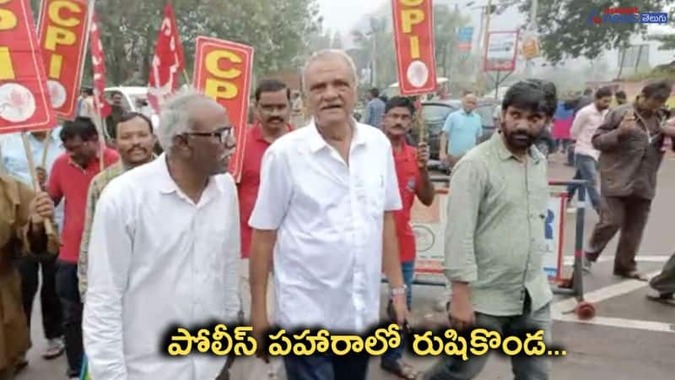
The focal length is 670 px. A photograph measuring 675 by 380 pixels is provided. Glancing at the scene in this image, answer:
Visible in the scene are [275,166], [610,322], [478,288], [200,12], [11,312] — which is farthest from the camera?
[200,12]

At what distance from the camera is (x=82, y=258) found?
3514mm

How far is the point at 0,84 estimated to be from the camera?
12.1ft

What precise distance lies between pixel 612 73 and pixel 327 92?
237 ft

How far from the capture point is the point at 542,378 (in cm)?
301

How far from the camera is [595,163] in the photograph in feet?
27.7

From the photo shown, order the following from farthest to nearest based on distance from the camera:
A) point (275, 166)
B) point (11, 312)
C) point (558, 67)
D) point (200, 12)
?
point (558, 67), point (200, 12), point (11, 312), point (275, 166)

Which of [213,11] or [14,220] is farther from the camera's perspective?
[213,11]

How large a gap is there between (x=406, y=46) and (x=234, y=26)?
22706 millimetres

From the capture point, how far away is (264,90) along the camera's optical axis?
3928 mm

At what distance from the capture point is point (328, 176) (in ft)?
8.03

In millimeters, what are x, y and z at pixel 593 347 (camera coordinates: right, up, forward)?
(1790, -1100, 4699)

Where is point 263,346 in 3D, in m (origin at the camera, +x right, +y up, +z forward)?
(-0.28, -0.60, 2.58)

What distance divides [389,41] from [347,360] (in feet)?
261

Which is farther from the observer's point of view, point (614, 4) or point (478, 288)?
point (614, 4)

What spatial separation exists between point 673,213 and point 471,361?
7779 millimetres

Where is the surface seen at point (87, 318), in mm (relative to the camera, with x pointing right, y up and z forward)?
(-797, -410, 2141)

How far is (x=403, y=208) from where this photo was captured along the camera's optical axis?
4.15m

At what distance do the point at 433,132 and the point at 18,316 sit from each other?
1119cm

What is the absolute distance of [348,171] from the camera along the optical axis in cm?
247

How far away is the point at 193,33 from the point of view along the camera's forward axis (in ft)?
84.6

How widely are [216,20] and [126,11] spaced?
131 inches

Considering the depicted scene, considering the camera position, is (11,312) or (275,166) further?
(11,312)
